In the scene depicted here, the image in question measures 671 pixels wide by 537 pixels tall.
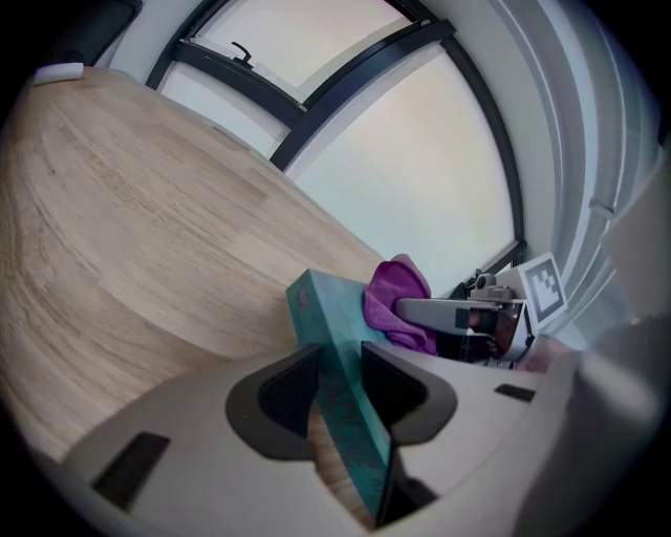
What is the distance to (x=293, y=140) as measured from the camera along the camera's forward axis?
1.660 feet

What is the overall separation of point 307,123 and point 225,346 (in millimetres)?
717

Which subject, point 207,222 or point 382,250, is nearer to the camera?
point 207,222

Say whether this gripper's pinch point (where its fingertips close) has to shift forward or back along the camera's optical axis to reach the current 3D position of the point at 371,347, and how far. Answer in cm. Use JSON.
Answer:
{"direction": "back", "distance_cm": 2.0}

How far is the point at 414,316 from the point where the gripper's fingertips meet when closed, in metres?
0.080

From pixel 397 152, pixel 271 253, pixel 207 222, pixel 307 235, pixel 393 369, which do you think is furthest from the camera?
pixel 397 152

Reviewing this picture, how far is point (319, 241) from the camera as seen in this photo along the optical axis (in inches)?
10.45

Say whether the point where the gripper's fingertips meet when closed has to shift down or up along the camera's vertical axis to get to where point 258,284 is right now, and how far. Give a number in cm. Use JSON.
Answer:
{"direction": "up", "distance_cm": 4.0}

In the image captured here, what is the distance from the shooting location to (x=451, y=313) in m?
0.128

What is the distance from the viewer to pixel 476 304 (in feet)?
0.391

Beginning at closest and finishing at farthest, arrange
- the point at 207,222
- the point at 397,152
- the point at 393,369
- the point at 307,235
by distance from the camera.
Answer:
the point at 393,369
the point at 207,222
the point at 307,235
the point at 397,152

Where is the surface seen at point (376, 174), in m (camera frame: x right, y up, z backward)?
(0.198, 0.462, -0.697)

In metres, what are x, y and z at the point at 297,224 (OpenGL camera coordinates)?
(-0.063, 0.070, -0.244)

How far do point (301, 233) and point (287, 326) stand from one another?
6.10 inches

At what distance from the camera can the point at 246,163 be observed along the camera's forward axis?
9.83 inches

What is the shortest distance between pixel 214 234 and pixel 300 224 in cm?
14.9

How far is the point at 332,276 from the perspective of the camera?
0.149 meters

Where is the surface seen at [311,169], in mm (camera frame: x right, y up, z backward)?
(-116, 470, -671)

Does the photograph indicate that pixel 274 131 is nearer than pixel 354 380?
No

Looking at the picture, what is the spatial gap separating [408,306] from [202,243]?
0.645ft

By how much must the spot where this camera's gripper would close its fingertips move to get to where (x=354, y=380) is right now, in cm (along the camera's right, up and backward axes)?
(0.5, -2.3, 1.5)

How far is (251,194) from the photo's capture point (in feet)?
0.649

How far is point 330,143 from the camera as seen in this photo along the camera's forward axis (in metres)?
0.603

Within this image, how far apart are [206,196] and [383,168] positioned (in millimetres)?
776

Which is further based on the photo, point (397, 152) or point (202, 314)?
point (397, 152)

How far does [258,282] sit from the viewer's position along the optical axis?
5.01 inches

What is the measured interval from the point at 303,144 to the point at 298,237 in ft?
1.773
